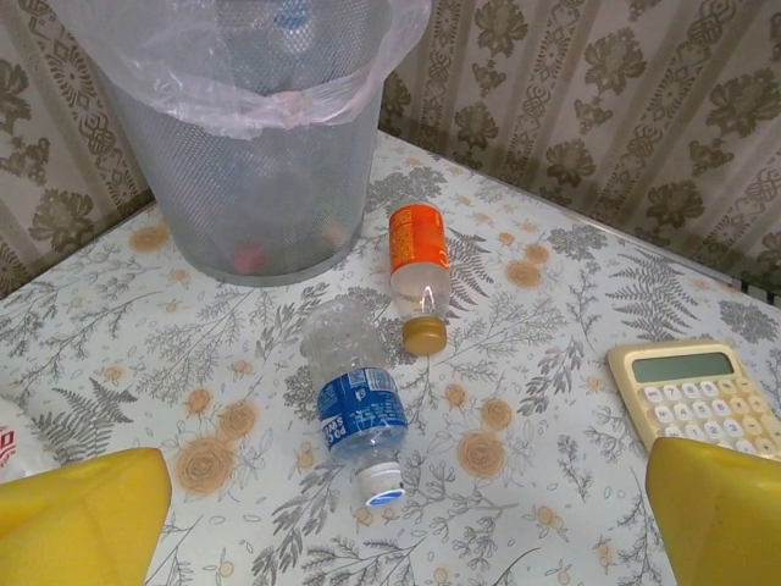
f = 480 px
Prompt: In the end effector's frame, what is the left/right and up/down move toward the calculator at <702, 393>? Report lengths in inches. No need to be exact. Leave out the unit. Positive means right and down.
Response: [+11, +8]

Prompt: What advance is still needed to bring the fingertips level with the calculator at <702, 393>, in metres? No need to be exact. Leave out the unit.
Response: 0.27

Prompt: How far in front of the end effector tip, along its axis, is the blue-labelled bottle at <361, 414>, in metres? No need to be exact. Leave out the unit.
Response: 0.20

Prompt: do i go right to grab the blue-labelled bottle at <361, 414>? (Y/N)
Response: N.

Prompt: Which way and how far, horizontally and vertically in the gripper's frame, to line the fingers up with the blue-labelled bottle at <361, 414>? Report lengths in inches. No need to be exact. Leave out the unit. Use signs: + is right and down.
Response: [-1, +6]

